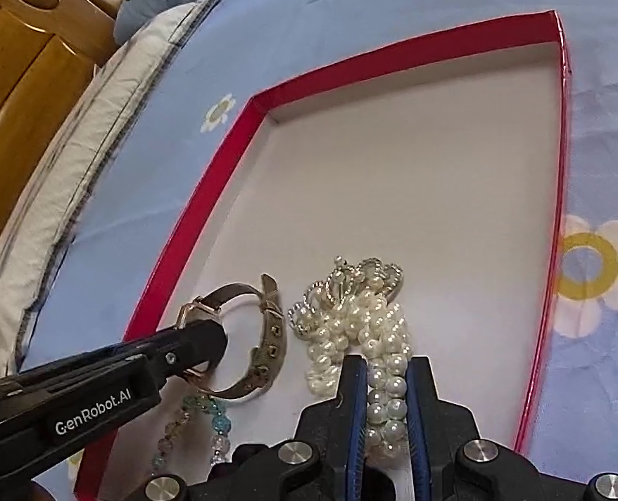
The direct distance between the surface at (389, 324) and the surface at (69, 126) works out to 32.6 in.
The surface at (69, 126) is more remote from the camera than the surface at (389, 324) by 23.5 in.
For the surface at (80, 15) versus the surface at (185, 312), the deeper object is the surface at (80, 15).
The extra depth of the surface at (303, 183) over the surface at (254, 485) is 6.8 in.
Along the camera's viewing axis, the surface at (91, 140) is 22.8 in out.
